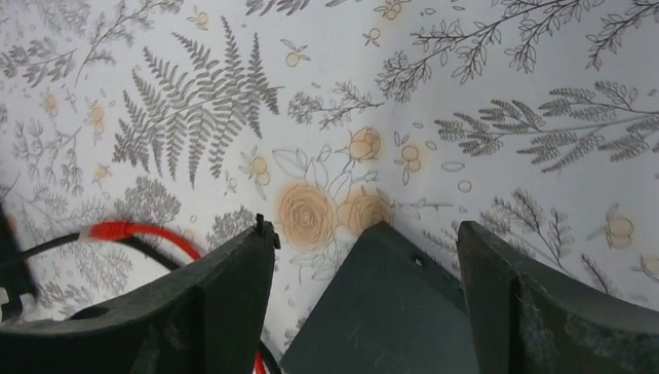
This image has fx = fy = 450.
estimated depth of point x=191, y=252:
30.7 cm.
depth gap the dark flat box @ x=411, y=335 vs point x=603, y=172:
2.9 cm.
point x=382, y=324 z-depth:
21.8 cm.
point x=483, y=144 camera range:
20.6 cm.
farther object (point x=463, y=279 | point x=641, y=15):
Point x=641, y=15.
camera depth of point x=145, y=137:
32.4 cm.
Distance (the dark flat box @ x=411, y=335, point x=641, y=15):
17.1 cm.
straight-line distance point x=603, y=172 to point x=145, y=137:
28.7 cm.
